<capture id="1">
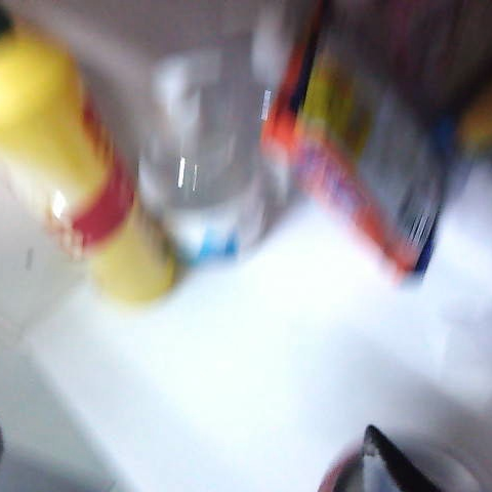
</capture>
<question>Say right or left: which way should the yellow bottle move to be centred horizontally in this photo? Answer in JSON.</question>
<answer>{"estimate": "right"}</answer>
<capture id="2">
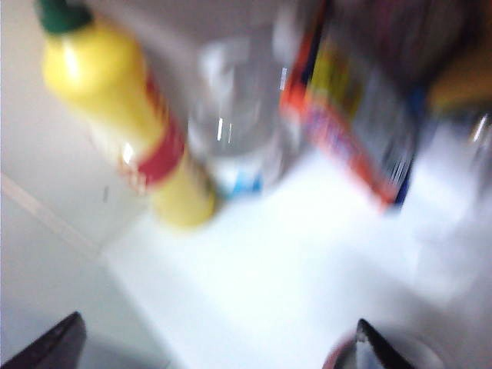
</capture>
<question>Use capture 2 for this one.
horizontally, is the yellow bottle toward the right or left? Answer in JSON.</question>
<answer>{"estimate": "left"}</answer>
